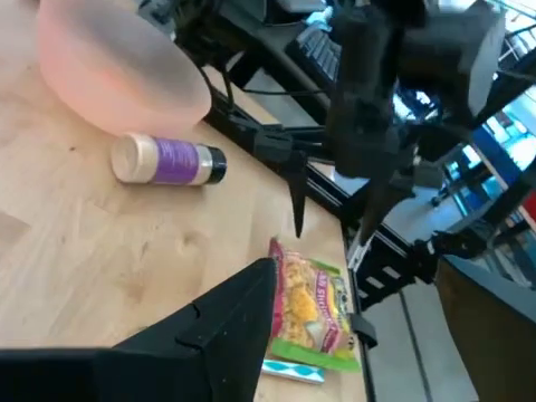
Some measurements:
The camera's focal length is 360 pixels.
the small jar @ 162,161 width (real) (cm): 4.3
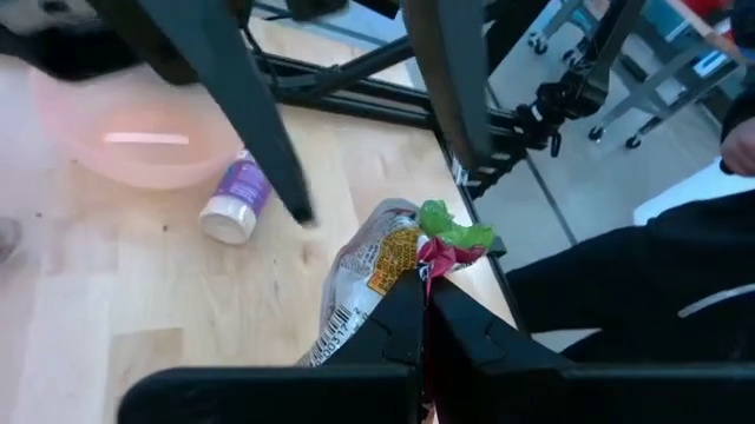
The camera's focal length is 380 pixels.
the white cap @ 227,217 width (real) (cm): 4.5
